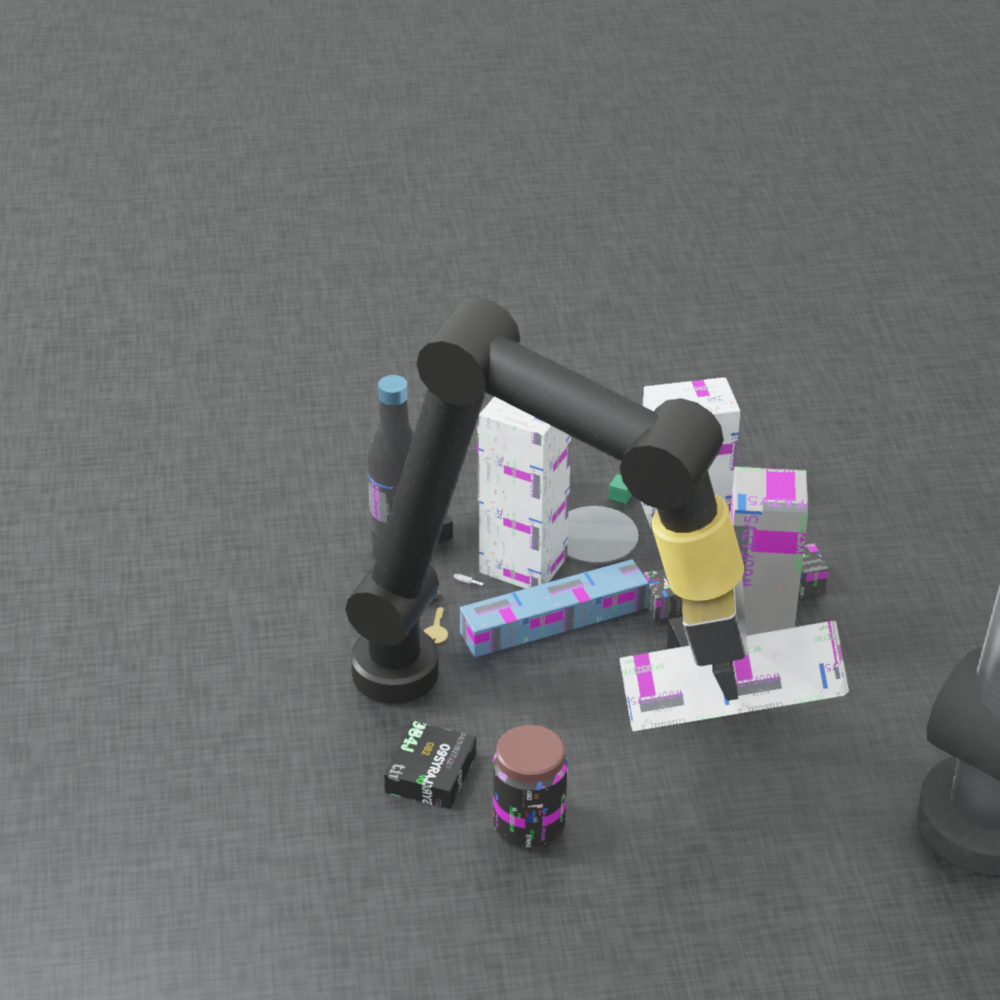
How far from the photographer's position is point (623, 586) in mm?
2445

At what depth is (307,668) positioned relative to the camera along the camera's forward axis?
2401 mm

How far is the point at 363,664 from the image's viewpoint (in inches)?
92.74

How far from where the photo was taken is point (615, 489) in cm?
260.0

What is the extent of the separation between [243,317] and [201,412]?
198 millimetres

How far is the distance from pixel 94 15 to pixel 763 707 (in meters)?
1.853

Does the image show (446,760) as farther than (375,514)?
No

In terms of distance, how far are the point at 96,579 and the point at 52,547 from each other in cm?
7.7

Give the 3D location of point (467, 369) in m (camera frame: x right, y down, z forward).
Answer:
(-0.029, -0.116, 2.040)

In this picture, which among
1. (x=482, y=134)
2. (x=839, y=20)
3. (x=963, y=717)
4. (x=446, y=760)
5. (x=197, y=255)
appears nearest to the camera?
(x=963, y=717)

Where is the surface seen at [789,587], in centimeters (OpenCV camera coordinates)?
(29.6, 8.9, 234.1)

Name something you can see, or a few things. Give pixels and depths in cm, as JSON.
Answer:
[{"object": "key", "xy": [437, 630], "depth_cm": 244.0}, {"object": "jar", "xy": [529, 786], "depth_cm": 215.4}]

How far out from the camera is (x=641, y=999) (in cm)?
207.4

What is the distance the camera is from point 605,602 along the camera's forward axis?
8.010 ft

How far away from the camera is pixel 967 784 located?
2.171 m

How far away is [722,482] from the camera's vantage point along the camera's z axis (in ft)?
8.365

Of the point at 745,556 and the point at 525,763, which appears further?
the point at 745,556

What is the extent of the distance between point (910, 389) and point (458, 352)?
2.999 ft
